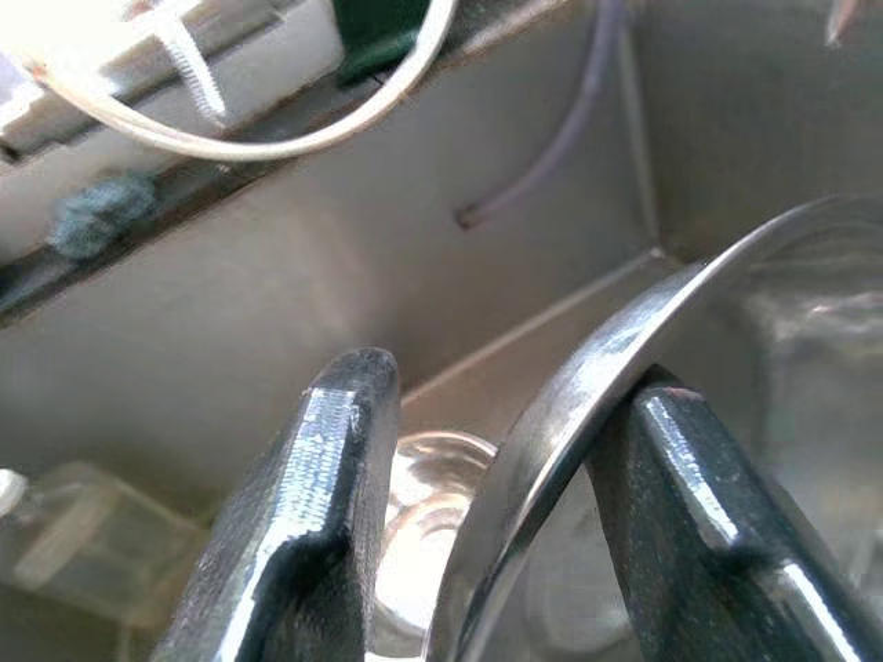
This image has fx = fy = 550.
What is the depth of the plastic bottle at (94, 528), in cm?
36.5
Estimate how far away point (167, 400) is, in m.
0.387
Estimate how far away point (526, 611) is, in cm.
12.8
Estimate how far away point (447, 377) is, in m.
0.455
